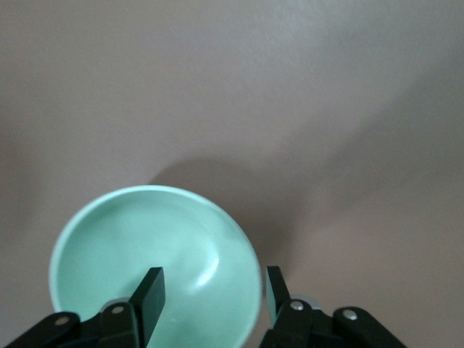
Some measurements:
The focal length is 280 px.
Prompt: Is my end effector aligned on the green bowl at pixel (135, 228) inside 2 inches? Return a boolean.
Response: False

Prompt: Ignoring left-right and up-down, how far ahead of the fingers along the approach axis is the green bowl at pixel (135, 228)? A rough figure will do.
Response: 5 centimeters.

